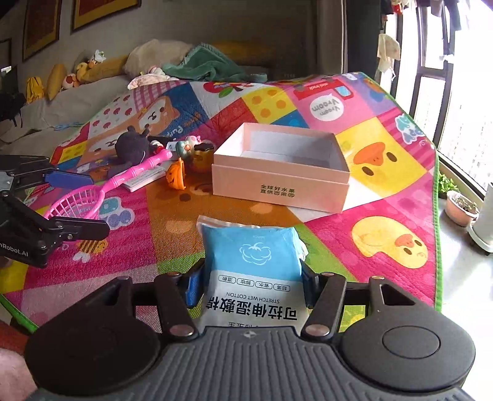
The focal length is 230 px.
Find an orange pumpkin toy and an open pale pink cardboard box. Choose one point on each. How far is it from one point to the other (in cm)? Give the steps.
Orange pumpkin toy: at (176, 177), depth: about 35.1 cm
Open pale pink cardboard box: at (277, 179), depth: about 31.6 cm
Offset across the image: about 15.6 cm
Depth offset = 35.1 - 31.6 = 3.5 cm
Total distance = sqrt(offset across the image^2 + depth offset^2) = sqrt(15.6^2 + 3.5^2) = 16.0 cm
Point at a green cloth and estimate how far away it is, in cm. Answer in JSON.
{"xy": [209, 65], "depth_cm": 90.6}
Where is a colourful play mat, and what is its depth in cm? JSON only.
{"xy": [385, 197], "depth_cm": 38.2}
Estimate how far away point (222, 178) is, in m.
0.34
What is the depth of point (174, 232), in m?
0.28
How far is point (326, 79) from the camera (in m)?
0.53
